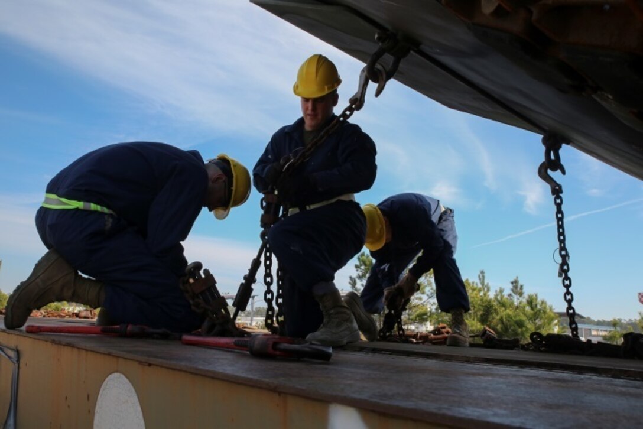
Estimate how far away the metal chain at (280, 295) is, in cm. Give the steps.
Edges: (278, 265), (281, 334)
Actual span ≈ 36.9 cm
Span in pixels = √((281 − 278)² + (334 − 265)²) = 69 px
Focal length ≈ 580 px
Depth = focal length × actual span ÷ span in pixels = 580 × 36.9 ÷ 69 = 310.2 cm
